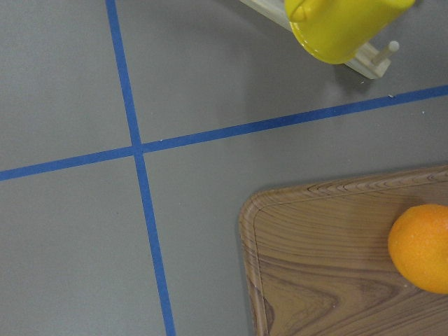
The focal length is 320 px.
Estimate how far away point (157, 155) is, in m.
0.343
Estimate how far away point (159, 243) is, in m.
0.344
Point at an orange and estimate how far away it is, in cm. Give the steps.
Pixel: (417, 243)
Endpoints: (417, 206), (417, 286)
Size in pixels = 286 - 206 = 80 px
Actual size ~ 6.8 cm
Distance from the camera = focal length * actual size / size in pixels = 320 * 6.8 / 80 = 27.2 cm
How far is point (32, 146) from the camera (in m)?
0.349
